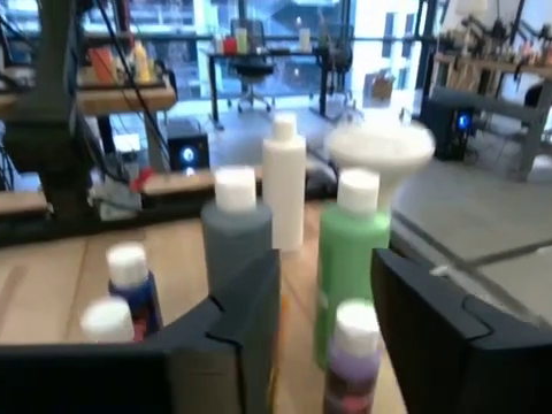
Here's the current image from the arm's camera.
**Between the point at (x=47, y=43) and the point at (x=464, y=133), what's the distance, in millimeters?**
3212

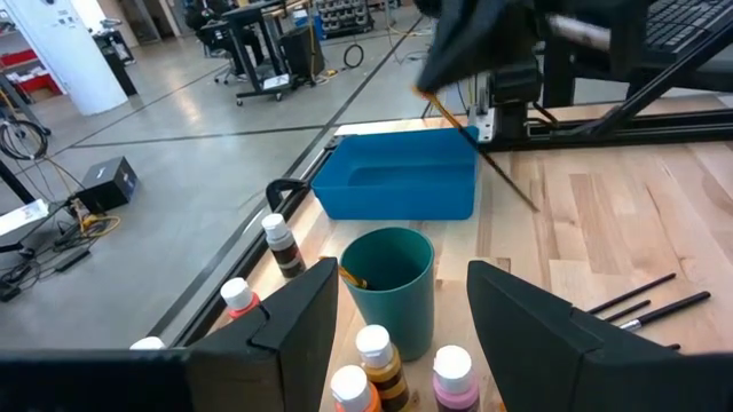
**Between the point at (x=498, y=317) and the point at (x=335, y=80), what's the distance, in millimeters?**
4525

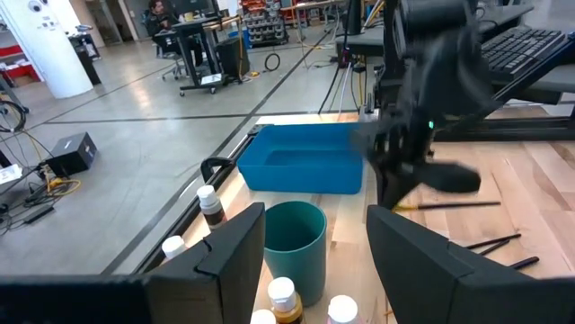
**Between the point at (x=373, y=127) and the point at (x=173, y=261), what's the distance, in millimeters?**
319

